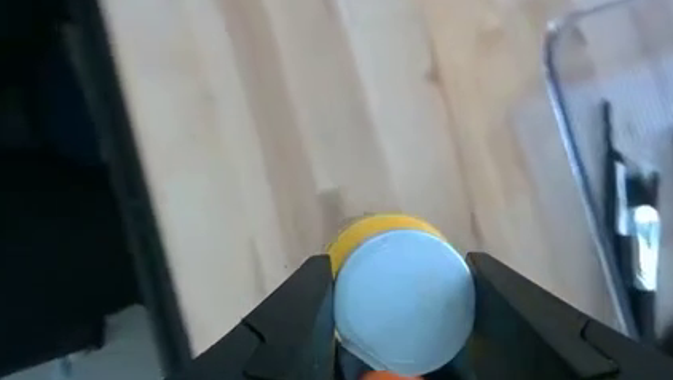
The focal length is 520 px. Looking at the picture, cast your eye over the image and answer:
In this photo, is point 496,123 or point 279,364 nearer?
point 279,364

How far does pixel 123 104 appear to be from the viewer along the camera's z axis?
0.326 metres

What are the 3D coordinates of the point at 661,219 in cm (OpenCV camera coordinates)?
(18.8, 1.7, 29.2)

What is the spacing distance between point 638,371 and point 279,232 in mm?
263

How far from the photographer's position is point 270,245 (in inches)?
12.38

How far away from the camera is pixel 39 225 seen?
529mm

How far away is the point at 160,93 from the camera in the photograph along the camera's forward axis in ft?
1.065

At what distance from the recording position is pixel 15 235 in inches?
20.62

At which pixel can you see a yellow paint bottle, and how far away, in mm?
(402, 291), 96 mm

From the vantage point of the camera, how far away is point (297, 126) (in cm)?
31.7

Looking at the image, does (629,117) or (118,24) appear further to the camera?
(118,24)

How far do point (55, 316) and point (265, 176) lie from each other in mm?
369

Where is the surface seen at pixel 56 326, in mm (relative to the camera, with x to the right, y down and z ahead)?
(-294, 143, 560)

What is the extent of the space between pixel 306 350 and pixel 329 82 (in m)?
0.261

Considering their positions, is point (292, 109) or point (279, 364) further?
point (292, 109)

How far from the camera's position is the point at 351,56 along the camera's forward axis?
31.6cm

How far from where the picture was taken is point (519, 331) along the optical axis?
80 millimetres

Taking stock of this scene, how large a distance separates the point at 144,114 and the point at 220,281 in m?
0.112
